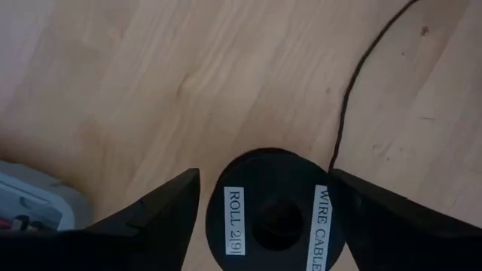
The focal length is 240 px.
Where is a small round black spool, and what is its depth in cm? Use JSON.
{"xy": [279, 177], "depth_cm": 11.8}
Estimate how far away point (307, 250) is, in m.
0.123
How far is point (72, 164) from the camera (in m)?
0.146
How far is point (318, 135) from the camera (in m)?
0.147
